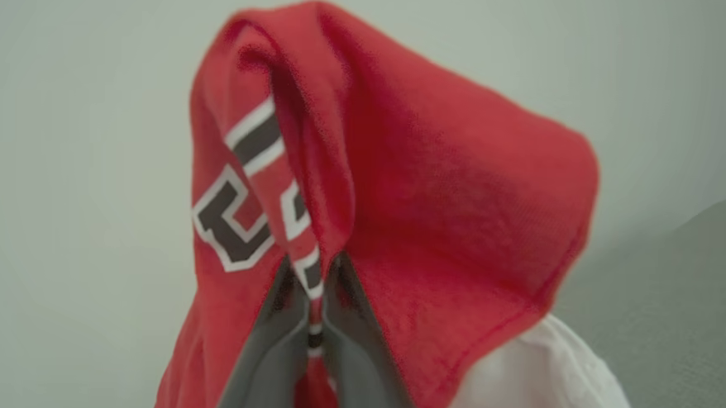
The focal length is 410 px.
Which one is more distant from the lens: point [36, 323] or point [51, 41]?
point [36, 323]
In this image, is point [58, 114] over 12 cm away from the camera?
yep
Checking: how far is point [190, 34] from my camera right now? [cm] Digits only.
29.3
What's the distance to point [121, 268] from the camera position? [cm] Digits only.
33.2
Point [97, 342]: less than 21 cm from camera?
nope
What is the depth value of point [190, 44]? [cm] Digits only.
29.6
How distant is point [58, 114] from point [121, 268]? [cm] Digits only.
13.7
